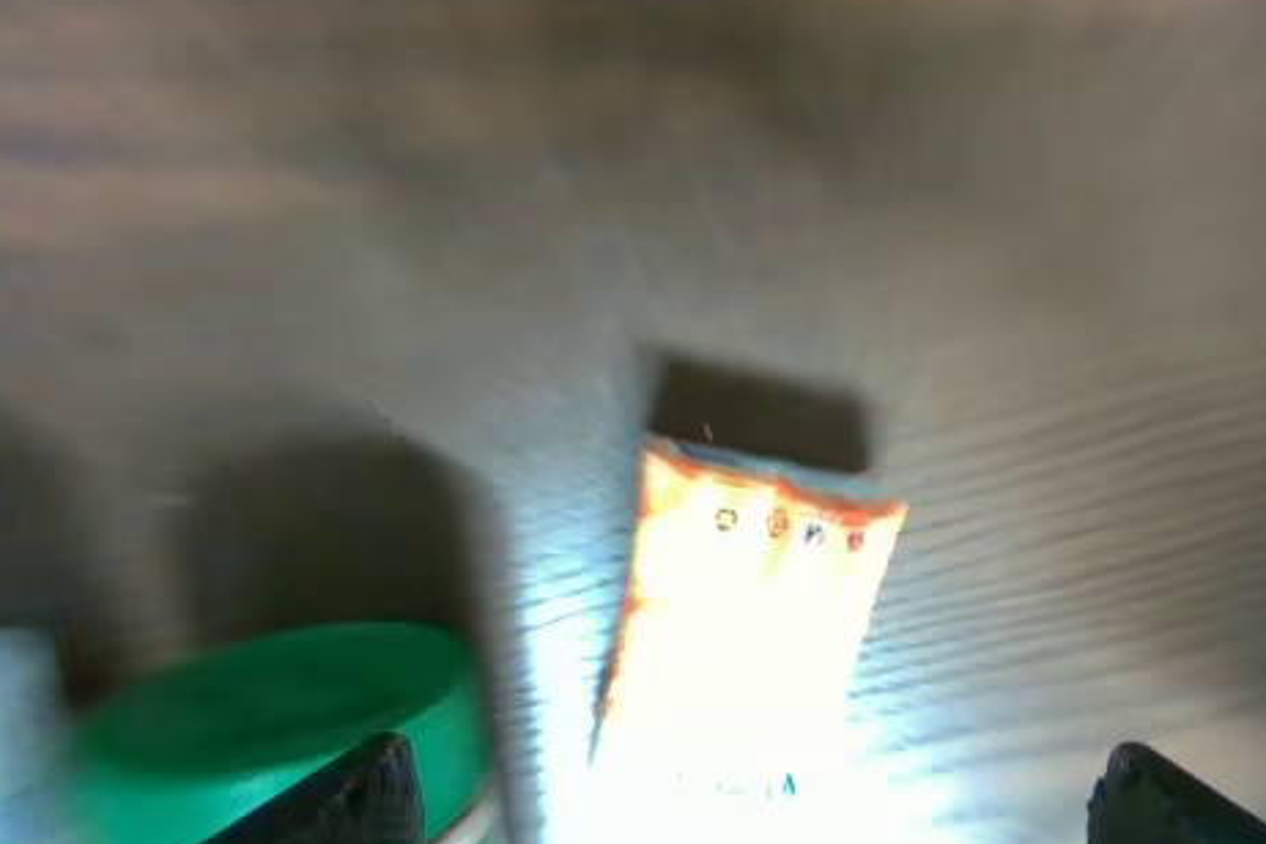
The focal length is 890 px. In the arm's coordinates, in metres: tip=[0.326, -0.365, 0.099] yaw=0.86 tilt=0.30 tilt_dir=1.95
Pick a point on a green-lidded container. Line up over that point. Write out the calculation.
Green-lidded container: pixel (204, 741)
Going straight down, the gripper lands at: (699, 579)
Error right in the picture ≈ -0.081 m
Error up in the picture ≈ -0.017 m
Picture right, in the arm's axes = (cos(yaw), sin(yaw)) = (cos(0.86), sin(0.86)) = (0.652, 0.758)
Picture up, in the arm's axes = (-sin(yaw), cos(yaw)) = (-0.758, 0.652)
Move = error right × picture right + error up × picture up = -0.081 × (0.652, 0.758) + (-0.017) × (-0.758, 0.652) = (-0.040, -0.072) m
Target = tip + move = (0.326, -0.365) + (-0.040, -0.072) = (0.286, -0.437) m
Length of the move = √((-0.040)² + (-0.072)²) = 0.082 m
Lined up to begin with (within 0.02 m)? 0.082 ≥ 0.02, so no
